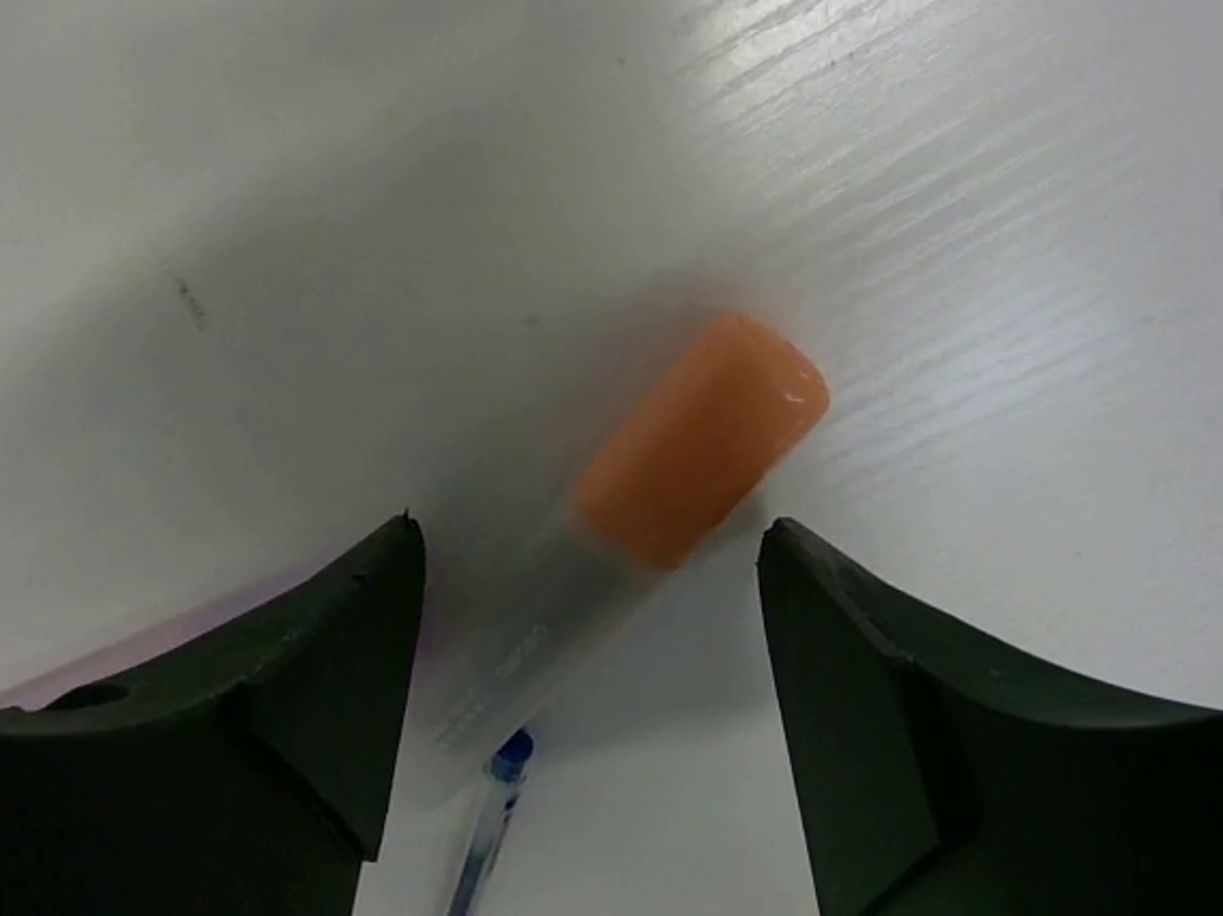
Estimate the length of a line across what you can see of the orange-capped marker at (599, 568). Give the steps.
Actual size: about 2.2 cm
Edge pixels: (554, 525), (636, 604)
Size in the image = sqrt((636 - 554)^2 + (604 - 525)^2) = 114 px
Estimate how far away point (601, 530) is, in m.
0.14
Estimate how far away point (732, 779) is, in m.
0.18
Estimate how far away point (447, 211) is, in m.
0.14
